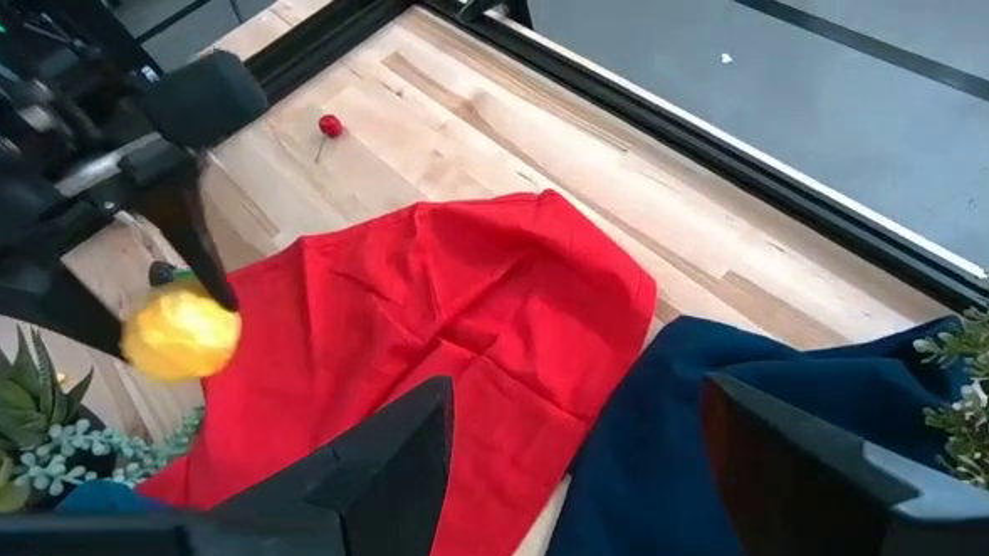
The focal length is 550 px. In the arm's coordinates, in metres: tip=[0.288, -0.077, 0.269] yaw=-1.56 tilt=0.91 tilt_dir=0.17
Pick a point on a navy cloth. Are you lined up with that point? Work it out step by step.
Navy cloth: pixel (643, 546)
Going straight down, the gripper lands at: (638, 551)
Gap right in the image ≈ 0.003 m
Gap up in the image ≈ 0.003 m
Image right, in the arm's axes = (cos(yaw), sin(yaw)) = (cos(-1.56), sin(-1.56)) = (0.011, -1.000)
Image up, in the arm's axes = (-sin(yaw), cos(yaw)) = (1.000, 0.011)
Move = gap right × image right + gap up × image up = 0.003 × (0.011, -1.000) + 0.003 × (1.000, 0.011) = (0.003, -0.003) m
Target = tip + move = (0.288, -0.077) + (0.003, -0.003) = (0.291, -0.080) m
Length of the move = √(0.003² + (-0.003)²) = 0.004 m
Lined up (within 0.02 m)? 0.004 < 0.02, so yes
